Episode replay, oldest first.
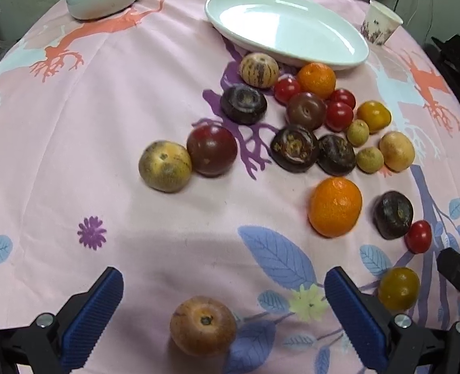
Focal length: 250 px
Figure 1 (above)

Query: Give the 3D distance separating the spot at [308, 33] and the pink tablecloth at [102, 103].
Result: approximately 33 cm
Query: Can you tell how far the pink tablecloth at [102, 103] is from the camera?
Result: approximately 23 cm
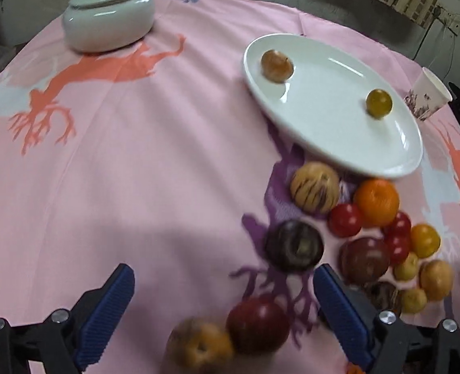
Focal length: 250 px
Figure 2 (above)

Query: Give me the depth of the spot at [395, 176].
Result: approximately 20 cm
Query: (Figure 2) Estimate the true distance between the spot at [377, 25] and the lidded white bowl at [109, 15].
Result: approximately 107 cm
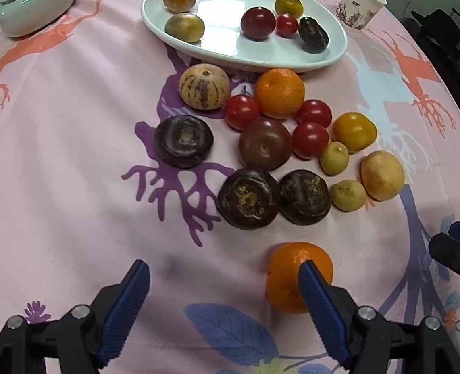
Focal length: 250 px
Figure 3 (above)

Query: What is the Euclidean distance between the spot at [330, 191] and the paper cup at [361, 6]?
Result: approximately 31 cm
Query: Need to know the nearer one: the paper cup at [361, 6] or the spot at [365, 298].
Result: the spot at [365, 298]
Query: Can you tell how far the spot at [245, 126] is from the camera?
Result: approximately 19 cm
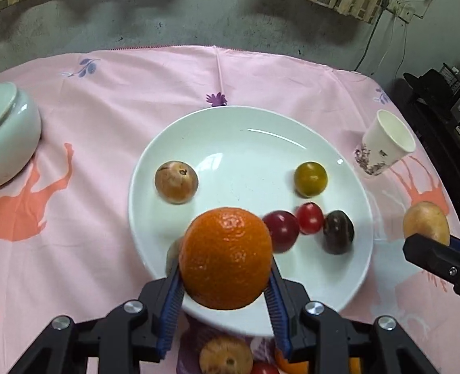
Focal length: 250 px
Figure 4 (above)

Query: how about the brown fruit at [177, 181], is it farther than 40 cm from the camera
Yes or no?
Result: no
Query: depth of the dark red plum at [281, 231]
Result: approximately 21 cm
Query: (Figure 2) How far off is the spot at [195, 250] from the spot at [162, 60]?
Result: approximately 23 cm
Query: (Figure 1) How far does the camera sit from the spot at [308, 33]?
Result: approximately 33 cm
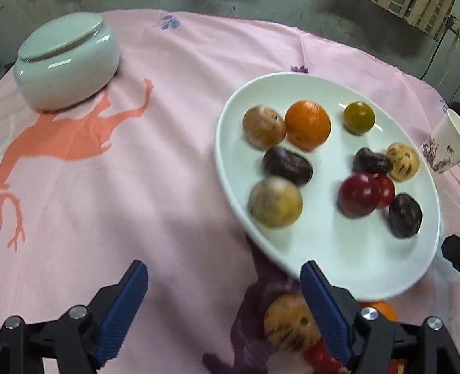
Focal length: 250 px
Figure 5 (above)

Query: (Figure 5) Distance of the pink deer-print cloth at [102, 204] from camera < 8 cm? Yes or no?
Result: no
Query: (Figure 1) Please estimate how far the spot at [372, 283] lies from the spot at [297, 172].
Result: approximately 12 cm
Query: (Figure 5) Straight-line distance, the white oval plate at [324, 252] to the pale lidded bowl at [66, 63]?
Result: approximately 30 cm
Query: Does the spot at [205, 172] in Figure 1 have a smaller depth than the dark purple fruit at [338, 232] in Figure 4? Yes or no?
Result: yes
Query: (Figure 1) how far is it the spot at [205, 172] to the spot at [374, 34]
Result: approximately 42 cm
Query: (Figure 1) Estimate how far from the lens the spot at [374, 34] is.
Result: approximately 34 cm
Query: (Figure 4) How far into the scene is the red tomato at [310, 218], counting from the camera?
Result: approximately 23 cm
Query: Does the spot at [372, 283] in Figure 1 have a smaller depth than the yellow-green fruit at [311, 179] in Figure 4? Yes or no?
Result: yes
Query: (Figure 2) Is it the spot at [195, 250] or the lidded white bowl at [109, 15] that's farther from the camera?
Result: the lidded white bowl at [109, 15]
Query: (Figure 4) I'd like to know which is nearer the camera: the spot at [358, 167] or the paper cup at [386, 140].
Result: the paper cup at [386, 140]
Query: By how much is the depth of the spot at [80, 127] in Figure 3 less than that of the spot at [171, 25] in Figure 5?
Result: 15 cm
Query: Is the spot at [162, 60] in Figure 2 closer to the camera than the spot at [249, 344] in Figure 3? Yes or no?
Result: no
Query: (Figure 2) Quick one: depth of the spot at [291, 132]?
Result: approximately 21 cm
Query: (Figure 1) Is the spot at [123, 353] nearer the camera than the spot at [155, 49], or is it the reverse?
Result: the spot at [123, 353]
